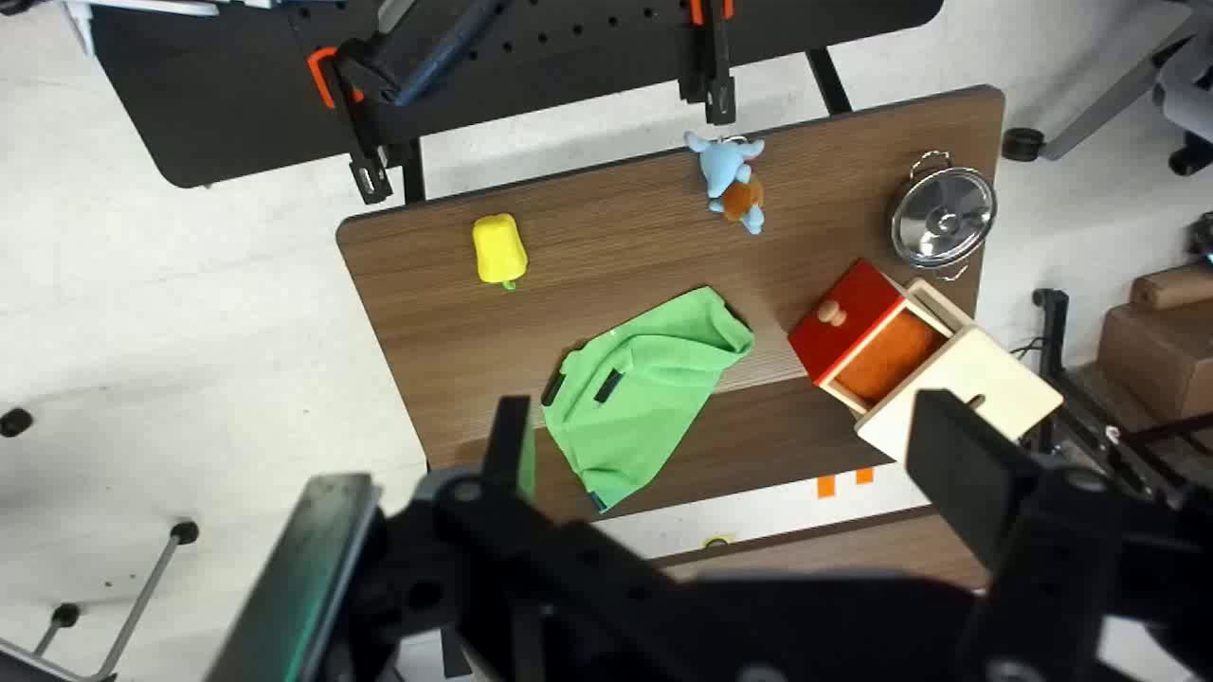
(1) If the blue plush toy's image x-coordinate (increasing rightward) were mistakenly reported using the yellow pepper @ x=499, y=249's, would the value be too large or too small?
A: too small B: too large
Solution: A
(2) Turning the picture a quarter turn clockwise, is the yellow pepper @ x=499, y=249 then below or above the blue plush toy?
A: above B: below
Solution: A
